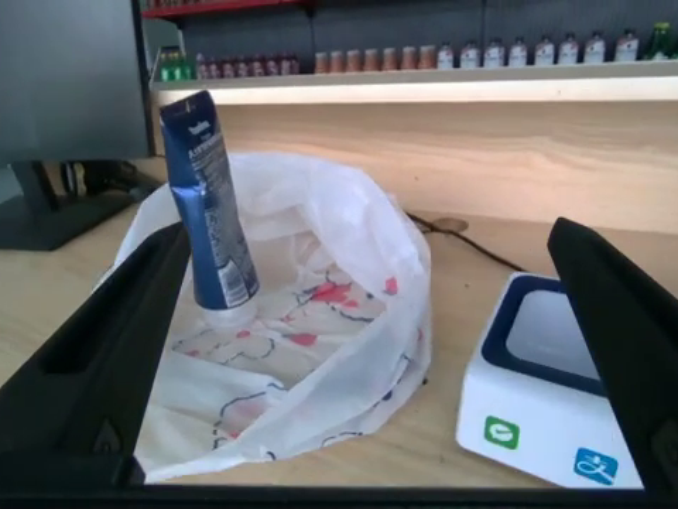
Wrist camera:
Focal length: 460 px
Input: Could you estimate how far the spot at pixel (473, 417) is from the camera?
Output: 279mm.
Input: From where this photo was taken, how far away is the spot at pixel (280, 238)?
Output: 517mm.
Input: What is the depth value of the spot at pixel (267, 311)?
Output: 459mm.
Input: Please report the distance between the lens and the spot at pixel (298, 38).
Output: 2218mm.
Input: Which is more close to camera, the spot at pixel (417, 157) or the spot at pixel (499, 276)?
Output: The spot at pixel (499, 276).
